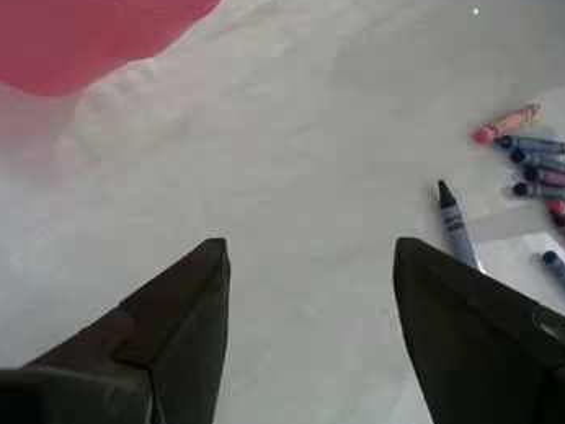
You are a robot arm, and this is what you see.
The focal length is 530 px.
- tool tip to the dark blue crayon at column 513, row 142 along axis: 21.1 centimetres.
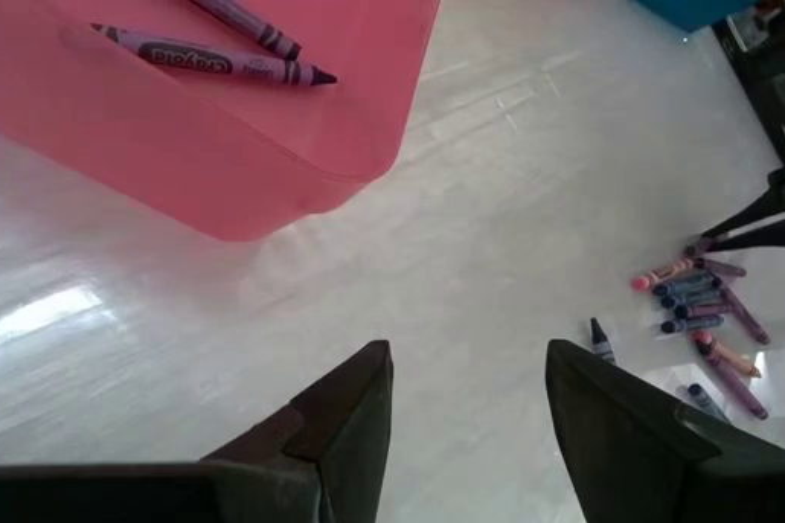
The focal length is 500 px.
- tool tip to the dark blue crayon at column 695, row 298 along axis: 22.9 centimetres.
